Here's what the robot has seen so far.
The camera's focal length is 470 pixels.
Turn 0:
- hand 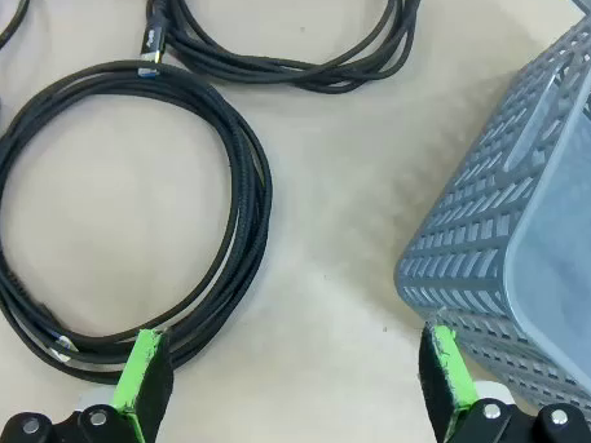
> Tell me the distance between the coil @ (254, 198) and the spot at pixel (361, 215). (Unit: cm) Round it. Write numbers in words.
six centimetres
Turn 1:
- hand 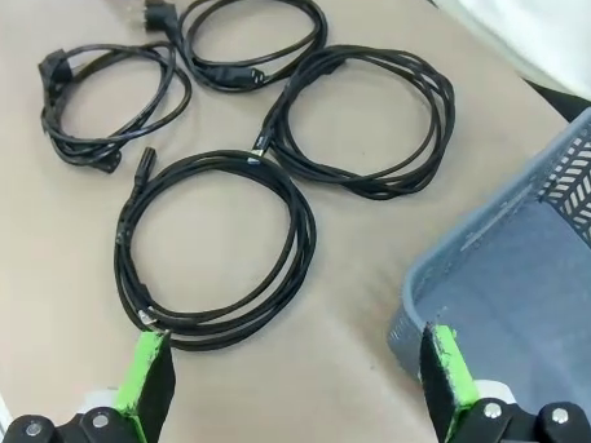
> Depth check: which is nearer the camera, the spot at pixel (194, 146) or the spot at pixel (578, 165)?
the spot at pixel (578, 165)
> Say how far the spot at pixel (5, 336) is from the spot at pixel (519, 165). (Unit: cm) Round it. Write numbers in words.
fifty centimetres
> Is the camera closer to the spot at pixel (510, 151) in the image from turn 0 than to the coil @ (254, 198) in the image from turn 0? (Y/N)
Y
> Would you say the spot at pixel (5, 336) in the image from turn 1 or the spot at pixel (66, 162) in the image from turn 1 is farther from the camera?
the spot at pixel (66, 162) in the image from turn 1
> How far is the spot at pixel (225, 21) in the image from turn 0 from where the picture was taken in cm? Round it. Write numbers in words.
twenty-six centimetres
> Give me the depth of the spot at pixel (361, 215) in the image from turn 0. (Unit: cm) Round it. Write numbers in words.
twenty-seven centimetres
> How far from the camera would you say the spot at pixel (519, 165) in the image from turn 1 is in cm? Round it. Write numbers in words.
forty-one centimetres
